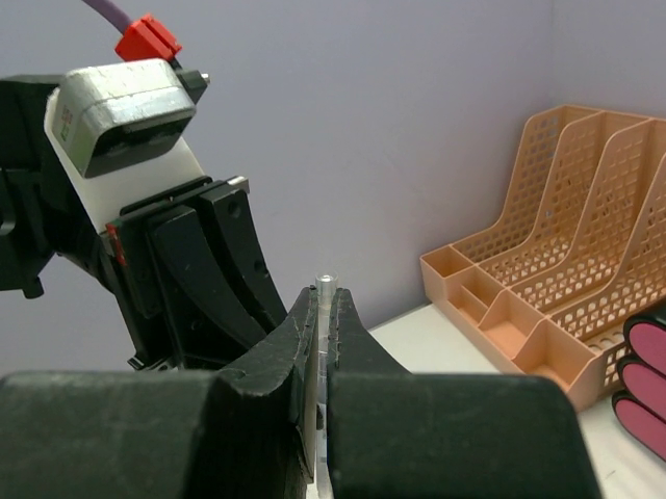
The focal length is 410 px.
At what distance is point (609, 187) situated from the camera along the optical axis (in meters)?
0.611

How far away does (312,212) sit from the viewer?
0.656 m

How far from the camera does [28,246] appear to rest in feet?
0.762

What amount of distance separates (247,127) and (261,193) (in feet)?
0.324

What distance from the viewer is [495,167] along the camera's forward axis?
0.756 meters

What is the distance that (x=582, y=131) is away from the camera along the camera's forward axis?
65.2 centimetres

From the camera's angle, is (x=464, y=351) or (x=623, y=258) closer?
(x=623, y=258)

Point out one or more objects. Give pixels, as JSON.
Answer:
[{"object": "clear cap", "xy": [327, 283]}]

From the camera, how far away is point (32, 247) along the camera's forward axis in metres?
0.237

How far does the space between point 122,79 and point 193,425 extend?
154 mm

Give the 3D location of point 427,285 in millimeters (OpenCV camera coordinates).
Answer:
(160, 71, 764)

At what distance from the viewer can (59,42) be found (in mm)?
459

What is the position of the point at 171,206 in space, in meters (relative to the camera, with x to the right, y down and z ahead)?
(-0.076, -0.018, 0.183)

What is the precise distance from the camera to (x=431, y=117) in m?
0.668

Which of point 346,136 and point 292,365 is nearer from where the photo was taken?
point 292,365

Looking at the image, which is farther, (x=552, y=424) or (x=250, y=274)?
(x=250, y=274)

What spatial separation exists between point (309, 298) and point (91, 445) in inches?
4.01

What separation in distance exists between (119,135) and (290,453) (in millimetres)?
134
